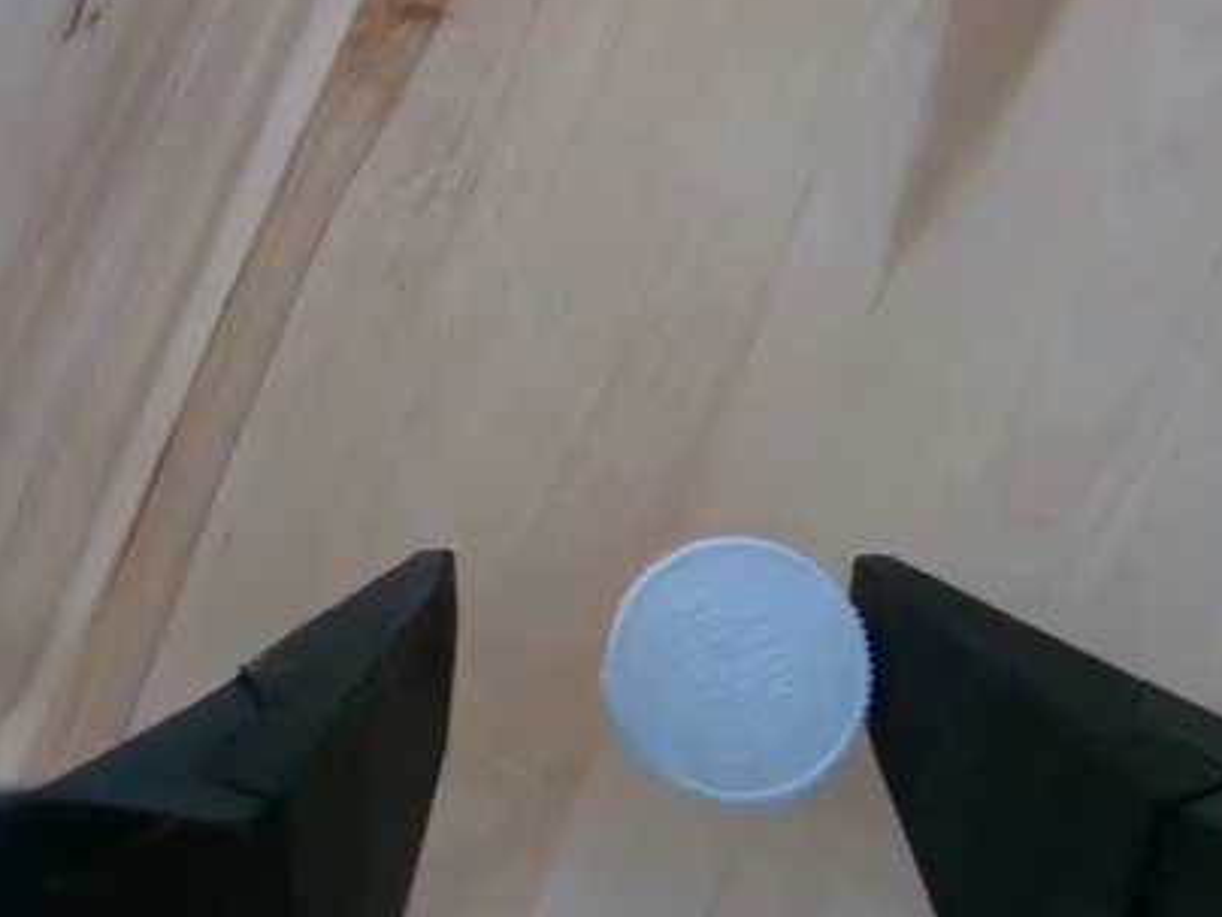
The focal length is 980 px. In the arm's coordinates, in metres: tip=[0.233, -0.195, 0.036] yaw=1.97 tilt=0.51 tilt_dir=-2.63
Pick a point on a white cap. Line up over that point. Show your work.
White cap: pixel (739, 649)
Where the gripper would land: (671, 602)
Error right in the picture ~ 0.006 m
Error up in the picture ~ -0.004 m
Picture right, in the arm's axes = (cos(yaw), sin(yaw)) = (cos(1.97), sin(1.97)) = (-0.389, 0.921)
Picture up, in the arm's axes = (-sin(yaw), cos(yaw)) = (-0.921, -0.389)
Move = error right * picture right + error up * picture up = 0.006 * (-0.389, 0.921) + (-0.004) * (-0.921, -0.389) = (0.001, 0.007) m
Target = tip + move = (0.233, -0.195) + (0.001, 0.007) = (0.234, -0.188) m
Distance to move = sqrt(0.001**2 + 0.007**2) = 0.007 m
Lined up to begin with (within 0.02 m)? 0.007 < 0.02, so yes
